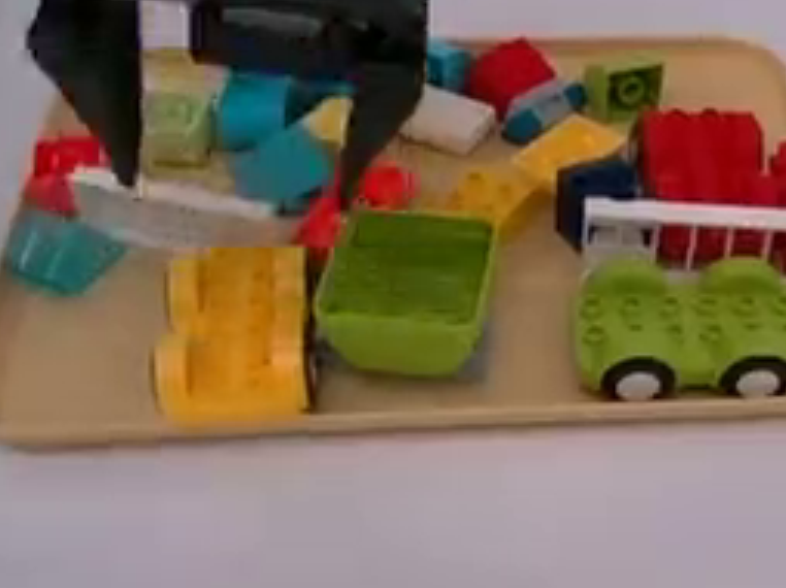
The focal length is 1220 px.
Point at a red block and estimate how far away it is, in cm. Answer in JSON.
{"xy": [505, 69], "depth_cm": 61.5}
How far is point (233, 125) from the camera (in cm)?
59.1
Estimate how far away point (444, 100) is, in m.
0.611
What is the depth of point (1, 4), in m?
0.693
